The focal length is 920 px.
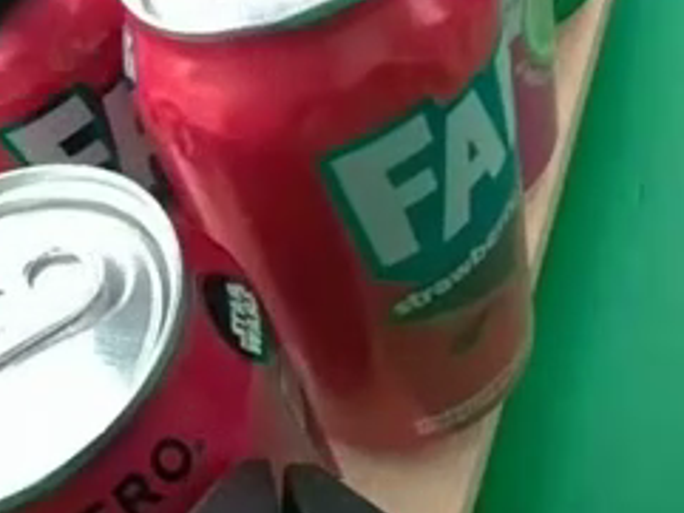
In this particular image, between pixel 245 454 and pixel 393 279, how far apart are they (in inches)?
2.68

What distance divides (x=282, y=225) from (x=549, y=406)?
0.143 meters

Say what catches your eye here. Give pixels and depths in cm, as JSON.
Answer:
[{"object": "Coke Zero can", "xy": [21, 401], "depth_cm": 10.2}]

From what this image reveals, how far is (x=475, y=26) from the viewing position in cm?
15.1

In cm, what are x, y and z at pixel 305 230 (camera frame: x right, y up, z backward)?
(-0.7, 0.4, -16.0)

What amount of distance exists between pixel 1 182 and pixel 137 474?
52 mm

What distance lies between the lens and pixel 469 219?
0.561 ft

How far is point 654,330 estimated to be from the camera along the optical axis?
0.929 feet

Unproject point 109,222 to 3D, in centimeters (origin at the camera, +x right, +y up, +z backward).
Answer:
(-3.1, 0.5, -11.9)

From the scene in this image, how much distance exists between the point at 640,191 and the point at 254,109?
0.678 feet

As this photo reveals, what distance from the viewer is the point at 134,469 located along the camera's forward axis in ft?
0.325

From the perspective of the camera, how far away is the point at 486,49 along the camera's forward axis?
0.509 feet

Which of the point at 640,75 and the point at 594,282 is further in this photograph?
the point at 640,75

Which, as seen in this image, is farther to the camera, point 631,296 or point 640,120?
point 640,120

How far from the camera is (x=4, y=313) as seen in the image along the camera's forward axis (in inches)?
4.39

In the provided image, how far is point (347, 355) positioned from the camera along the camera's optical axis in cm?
19.1

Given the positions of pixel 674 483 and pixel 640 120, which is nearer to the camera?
pixel 674 483

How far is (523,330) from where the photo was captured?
21.6cm
